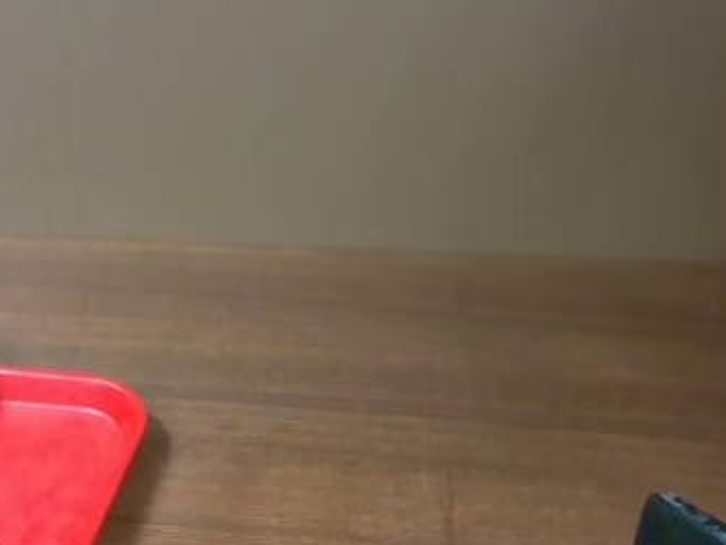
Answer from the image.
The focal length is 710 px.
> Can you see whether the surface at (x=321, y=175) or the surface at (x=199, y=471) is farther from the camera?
the surface at (x=321, y=175)
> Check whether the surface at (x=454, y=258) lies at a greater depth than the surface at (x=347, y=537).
yes
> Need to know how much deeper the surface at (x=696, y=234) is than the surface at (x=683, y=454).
around 0.222 meters
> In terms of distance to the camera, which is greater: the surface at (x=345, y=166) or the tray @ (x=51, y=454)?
the surface at (x=345, y=166)
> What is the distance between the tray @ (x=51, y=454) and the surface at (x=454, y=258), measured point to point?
around 0.366 meters
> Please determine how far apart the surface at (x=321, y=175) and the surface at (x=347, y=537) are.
around 0.334 meters
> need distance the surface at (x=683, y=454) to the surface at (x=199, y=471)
around 0.262 meters
